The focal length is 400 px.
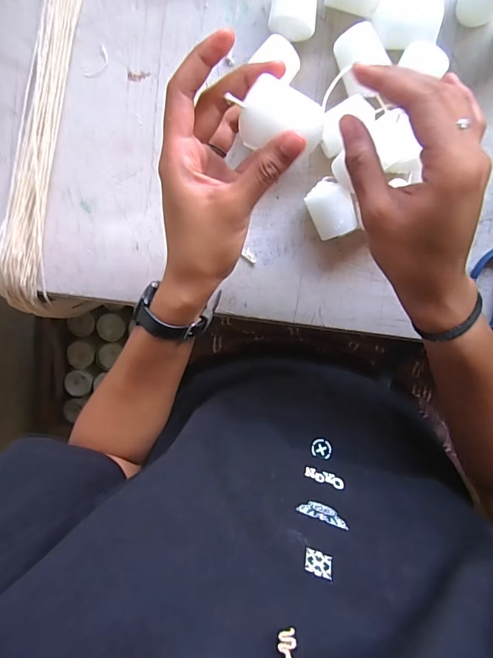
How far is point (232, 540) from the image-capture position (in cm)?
21.3

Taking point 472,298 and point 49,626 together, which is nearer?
point 49,626

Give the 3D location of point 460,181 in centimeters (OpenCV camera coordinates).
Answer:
(11.2, -7.7, 20.4)

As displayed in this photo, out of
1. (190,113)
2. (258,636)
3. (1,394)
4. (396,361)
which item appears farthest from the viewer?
(1,394)

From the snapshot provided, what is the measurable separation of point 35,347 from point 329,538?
2.861 feet

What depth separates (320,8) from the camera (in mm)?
328

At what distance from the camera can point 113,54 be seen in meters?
0.354

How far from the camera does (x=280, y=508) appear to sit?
0.242 m

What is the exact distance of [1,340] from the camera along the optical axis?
2.753 ft

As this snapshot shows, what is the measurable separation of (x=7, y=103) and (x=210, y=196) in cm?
26.3

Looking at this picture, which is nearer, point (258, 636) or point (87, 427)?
point (258, 636)

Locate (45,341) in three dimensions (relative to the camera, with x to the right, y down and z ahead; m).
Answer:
(-0.463, 0.027, 0.944)

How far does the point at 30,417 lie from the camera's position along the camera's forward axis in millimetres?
934

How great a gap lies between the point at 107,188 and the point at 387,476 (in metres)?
0.352

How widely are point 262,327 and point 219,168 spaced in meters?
0.236

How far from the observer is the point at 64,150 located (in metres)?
0.372

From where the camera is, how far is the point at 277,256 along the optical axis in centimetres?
38.2

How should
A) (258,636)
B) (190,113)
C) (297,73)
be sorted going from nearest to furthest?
1. (258,636)
2. (190,113)
3. (297,73)

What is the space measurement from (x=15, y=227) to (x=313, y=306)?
293mm

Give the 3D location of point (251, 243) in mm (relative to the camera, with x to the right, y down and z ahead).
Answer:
(5, -82, 381)

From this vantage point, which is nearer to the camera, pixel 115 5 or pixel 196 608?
pixel 196 608

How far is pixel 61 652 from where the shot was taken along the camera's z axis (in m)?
0.168

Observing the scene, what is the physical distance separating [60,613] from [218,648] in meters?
0.070
